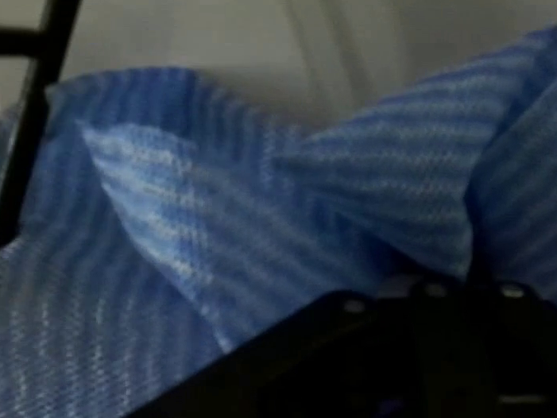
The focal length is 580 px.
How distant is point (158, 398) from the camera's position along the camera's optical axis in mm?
96

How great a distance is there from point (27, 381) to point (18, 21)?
0.347 feet

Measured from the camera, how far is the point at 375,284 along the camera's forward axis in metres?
0.141

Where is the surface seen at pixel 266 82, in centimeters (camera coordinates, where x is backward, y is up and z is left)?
(-17.3, 3.7, 0.3)

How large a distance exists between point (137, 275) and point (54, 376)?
0.106 feet

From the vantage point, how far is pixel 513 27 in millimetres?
165

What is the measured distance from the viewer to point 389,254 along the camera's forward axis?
0.144 metres

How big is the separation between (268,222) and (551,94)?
0.075 metres

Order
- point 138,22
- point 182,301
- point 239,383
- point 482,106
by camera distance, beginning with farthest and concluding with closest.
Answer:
point 138,22, point 182,301, point 482,106, point 239,383

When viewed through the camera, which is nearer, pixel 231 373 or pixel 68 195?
pixel 231 373

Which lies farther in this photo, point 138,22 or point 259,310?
point 138,22

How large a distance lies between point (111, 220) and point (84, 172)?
0.050ft

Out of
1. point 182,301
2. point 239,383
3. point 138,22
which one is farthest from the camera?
point 138,22

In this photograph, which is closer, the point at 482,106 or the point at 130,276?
the point at 482,106

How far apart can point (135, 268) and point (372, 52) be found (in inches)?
3.56

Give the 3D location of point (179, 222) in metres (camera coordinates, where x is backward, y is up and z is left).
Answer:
(-0.144, -0.003, 0.024)

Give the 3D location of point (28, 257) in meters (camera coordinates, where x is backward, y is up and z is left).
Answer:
(-0.161, -0.013, 0.066)

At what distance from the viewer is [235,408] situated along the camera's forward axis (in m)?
0.093

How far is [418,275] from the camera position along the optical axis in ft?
0.454

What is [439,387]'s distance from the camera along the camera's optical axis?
8.8cm

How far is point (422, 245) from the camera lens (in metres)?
0.136

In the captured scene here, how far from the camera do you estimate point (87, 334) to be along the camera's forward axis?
155 mm

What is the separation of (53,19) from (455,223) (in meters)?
0.133
